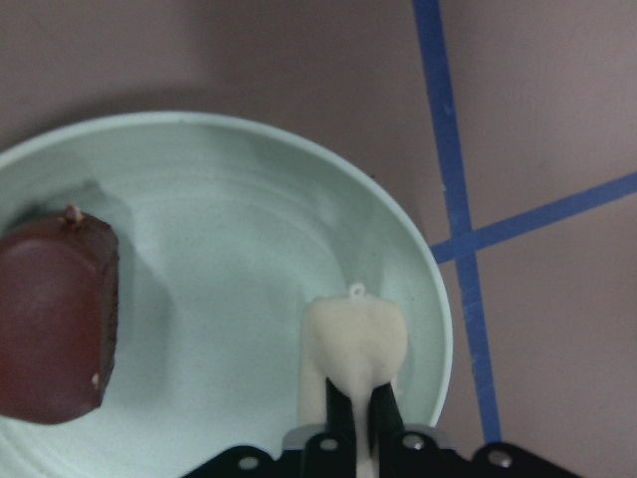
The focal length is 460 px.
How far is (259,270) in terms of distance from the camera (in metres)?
0.178

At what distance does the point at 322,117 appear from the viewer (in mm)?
168

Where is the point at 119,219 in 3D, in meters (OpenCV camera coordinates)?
(-0.070, -0.006, 0.160)

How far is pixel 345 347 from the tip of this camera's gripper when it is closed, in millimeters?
20

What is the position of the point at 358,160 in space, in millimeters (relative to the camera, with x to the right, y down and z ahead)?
(14, -30, 176)

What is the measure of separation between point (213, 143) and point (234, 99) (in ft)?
0.073

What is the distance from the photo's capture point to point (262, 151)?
0.491 feet

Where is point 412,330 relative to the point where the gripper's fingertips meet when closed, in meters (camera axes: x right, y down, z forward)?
(0.025, -0.020, 0.031)

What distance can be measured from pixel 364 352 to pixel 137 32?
129 millimetres

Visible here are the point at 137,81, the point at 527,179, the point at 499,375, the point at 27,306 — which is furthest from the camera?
the point at 499,375

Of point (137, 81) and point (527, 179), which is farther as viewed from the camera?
point (527, 179)

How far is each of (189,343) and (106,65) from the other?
0.341 ft

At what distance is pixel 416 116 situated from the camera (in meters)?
0.176

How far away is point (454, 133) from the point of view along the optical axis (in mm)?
182

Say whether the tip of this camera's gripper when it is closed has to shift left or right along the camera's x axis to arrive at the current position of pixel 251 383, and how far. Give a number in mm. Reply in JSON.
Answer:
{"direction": "left", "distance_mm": 42}

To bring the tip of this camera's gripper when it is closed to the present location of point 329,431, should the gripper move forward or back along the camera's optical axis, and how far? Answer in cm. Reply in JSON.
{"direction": "back", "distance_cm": 4.1}

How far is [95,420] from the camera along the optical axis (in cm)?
18.4

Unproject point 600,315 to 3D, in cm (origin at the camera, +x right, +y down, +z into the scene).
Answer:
(14.0, 3.9, 23.2)

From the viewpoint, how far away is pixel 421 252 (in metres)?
0.167

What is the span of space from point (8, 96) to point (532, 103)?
188mm

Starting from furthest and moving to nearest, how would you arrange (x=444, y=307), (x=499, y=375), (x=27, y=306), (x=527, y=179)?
(x=499, y=375) > (x=527, y=179) > (x=444, y=307) > (x=27, y=306)

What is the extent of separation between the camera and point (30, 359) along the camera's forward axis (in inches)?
5.16

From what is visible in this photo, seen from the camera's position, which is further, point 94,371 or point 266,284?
point 266,284

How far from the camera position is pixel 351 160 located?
17.6 cm

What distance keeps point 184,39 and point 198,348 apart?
0.373ft

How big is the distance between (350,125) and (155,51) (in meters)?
0.071

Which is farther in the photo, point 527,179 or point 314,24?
point 527,179
